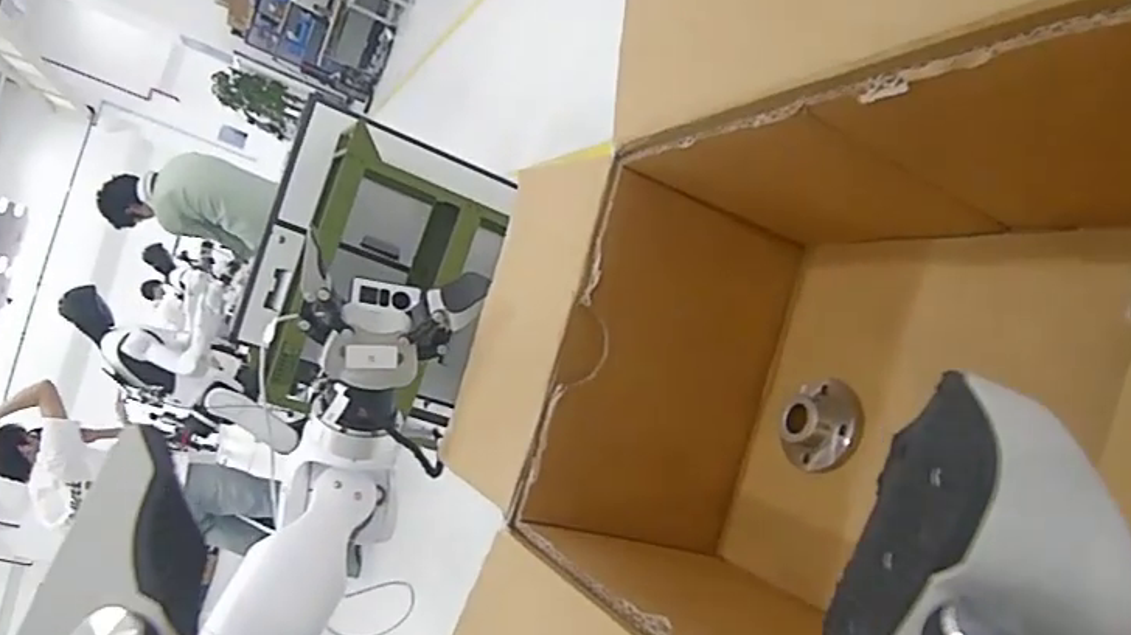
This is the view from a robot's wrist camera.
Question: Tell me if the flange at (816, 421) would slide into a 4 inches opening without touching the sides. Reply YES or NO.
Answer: YES

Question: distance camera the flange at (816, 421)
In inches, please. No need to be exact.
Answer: 17 inches

